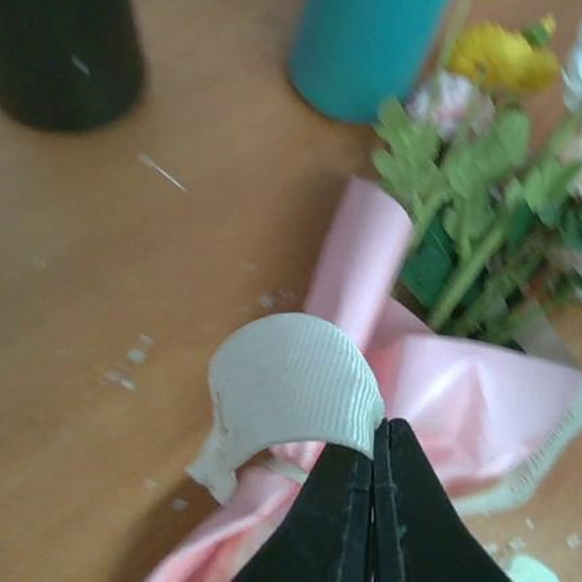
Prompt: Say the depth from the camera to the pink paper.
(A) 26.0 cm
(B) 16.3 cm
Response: (A)

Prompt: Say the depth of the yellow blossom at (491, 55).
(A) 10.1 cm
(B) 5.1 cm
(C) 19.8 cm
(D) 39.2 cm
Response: (D)

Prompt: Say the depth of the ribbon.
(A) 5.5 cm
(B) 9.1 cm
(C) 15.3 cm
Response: (B)

